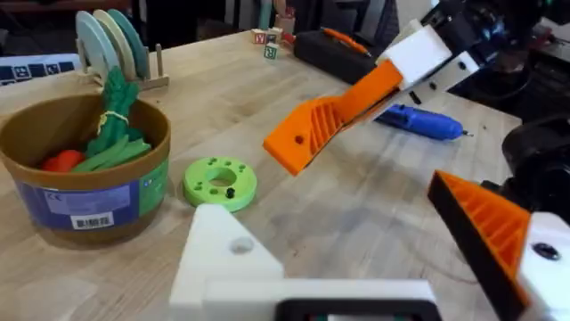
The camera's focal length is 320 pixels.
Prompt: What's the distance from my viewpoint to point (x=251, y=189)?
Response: ~39.1 cm

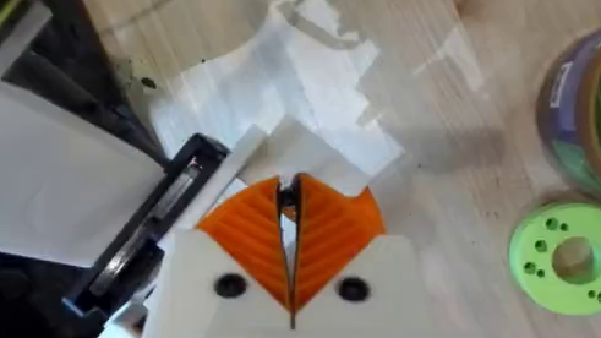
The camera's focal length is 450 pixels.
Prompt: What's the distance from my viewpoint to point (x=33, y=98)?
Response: ~13.9 cm

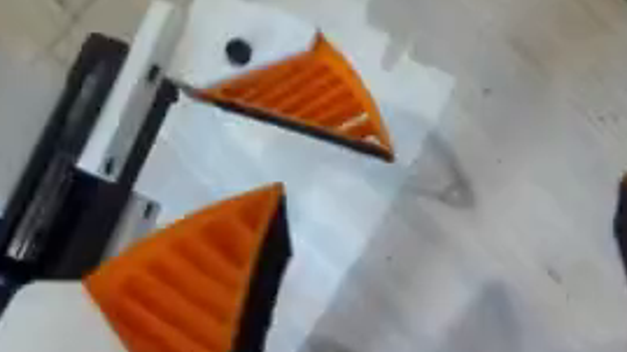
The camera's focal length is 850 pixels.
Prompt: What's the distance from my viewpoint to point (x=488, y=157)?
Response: ~47.7 cm

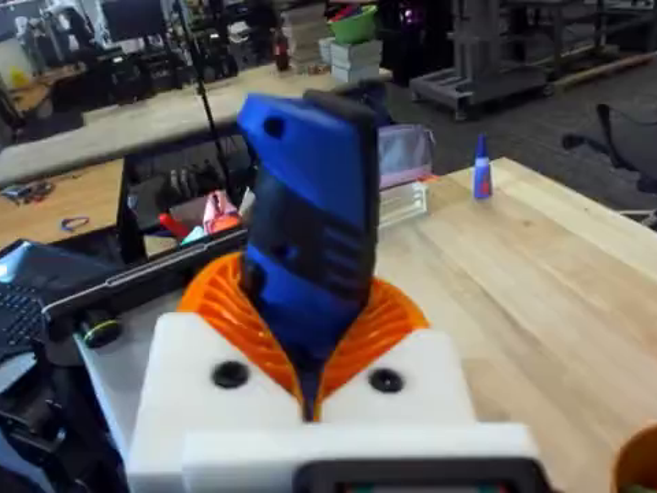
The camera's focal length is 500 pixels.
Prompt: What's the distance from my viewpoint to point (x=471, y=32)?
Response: ~368.0 cm

